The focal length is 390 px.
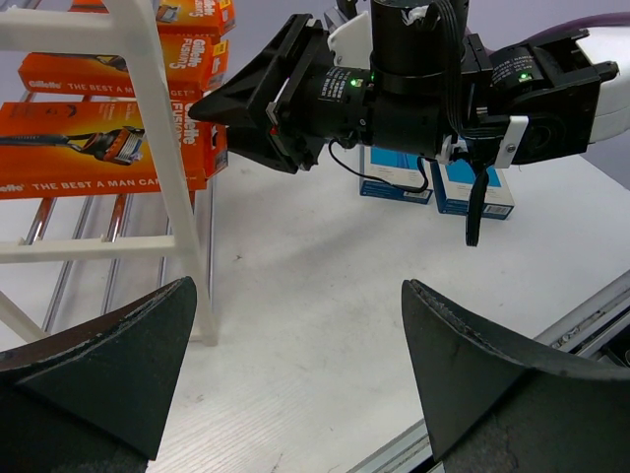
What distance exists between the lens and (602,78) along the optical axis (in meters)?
0.230

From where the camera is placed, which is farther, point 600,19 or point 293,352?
point 293,352

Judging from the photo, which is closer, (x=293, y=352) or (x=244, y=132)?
(x=244, y=132)

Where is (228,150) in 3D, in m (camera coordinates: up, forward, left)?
(0.085, 0.362, 0.079)

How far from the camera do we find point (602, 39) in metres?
0.242

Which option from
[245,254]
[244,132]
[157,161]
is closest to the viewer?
[157,161]

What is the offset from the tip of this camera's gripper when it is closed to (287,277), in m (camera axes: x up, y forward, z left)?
(-0.031, 0.370, 0.029)

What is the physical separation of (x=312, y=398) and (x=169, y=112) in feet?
1.090

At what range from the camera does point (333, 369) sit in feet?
1.474

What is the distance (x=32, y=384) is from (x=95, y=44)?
0.556ft

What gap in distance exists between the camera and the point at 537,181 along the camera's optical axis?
2.293 feet

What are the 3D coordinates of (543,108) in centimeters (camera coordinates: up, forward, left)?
(8.4, 24.4, -14.7)

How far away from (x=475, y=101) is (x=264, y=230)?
36.6cm

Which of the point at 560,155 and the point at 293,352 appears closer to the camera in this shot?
the point at 560,155

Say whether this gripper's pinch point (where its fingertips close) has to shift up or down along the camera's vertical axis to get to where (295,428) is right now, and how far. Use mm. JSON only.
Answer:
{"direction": "down", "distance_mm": 180}

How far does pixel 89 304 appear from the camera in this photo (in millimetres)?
464

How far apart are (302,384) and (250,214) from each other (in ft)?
0.859

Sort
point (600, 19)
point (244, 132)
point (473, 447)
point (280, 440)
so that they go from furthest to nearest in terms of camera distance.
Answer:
point (280, 440), point (244, 132), point (600, 19), point (473, 447)

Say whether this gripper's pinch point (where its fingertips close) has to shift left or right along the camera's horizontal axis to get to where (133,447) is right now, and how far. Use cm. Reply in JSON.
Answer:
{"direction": "left", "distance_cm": 4.1}

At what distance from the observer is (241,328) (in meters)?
0.468

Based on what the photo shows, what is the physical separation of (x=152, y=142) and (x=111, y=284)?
32.4 cm

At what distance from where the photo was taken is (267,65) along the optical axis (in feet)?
0.992

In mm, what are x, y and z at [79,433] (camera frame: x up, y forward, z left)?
(-38, 76, 46)

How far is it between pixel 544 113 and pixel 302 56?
6.92 inches

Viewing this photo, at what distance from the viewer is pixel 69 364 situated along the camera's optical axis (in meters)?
0.072

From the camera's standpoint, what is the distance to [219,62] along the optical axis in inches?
16.98

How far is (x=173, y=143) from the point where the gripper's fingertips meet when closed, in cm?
13.5
